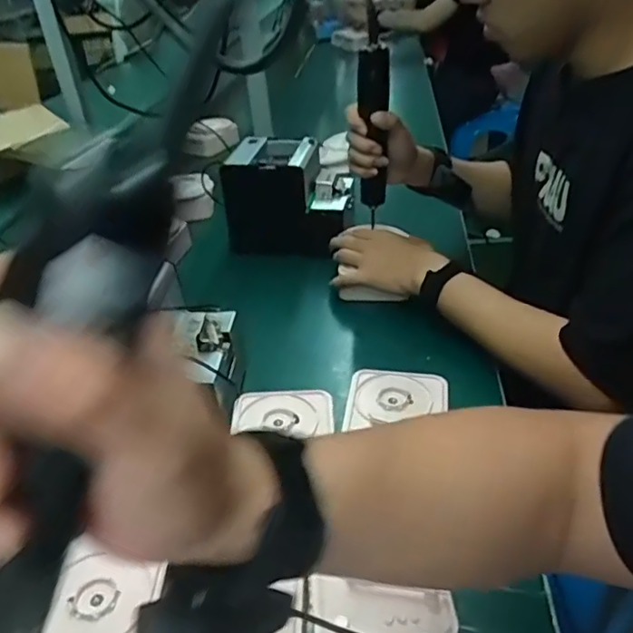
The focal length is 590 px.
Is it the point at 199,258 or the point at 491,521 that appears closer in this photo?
the point at 491,521

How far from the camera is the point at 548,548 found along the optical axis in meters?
0.306

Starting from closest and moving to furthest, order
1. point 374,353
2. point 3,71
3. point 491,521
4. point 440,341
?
point 491,521, point 440,341, point 374,353, point 3,71

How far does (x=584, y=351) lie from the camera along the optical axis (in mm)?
551

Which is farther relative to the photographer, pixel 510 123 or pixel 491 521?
pixel 510 123

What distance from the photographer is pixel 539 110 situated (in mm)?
688

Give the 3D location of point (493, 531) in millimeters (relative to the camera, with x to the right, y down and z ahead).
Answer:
(87, 106, 288)

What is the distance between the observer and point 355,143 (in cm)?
73.2

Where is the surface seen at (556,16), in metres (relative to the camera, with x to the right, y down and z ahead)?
(0.253, -0.317, 0.618)

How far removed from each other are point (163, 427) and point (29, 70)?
141.0 cm

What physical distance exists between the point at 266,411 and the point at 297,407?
0.031 meters

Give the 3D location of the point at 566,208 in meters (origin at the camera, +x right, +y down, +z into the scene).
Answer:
(0.257, -0.112, 0.603)

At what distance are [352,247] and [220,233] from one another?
36.4 centimetres

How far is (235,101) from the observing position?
130.2 cm

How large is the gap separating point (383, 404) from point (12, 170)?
100.8 cm

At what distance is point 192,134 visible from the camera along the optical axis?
1295 mm

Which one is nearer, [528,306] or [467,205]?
[528,306]

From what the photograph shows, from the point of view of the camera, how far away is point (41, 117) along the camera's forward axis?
1.239 metres

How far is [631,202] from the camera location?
0.480 metres

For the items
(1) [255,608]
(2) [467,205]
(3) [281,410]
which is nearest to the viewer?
(1) [255,608]

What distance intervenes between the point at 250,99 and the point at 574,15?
0.797 metres

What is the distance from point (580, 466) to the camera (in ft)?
0.964

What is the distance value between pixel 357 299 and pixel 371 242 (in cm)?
8.1
